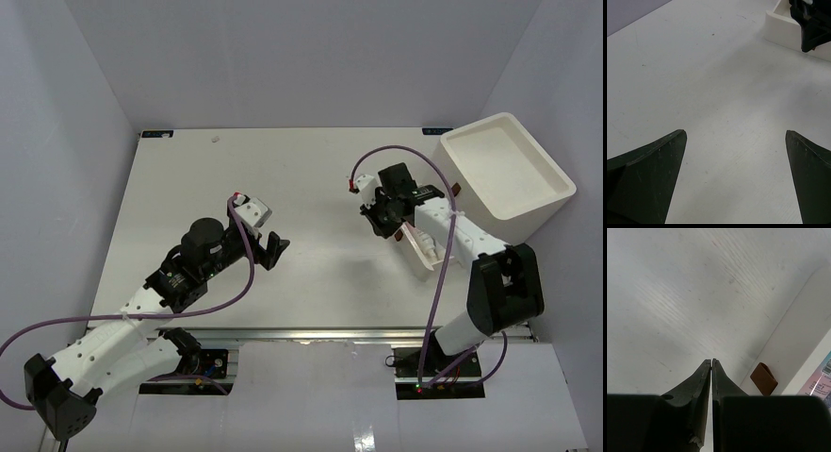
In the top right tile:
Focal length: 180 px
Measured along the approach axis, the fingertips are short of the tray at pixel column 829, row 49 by 0.31 meters.
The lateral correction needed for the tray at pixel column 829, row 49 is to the right.
